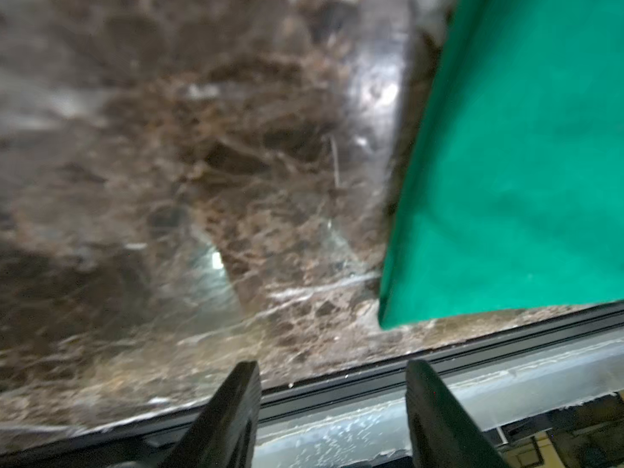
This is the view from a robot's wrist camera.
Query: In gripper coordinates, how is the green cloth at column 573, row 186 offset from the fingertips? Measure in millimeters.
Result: right: 67 millimetres, up: 59 millimetres, forward: 11 millimetres
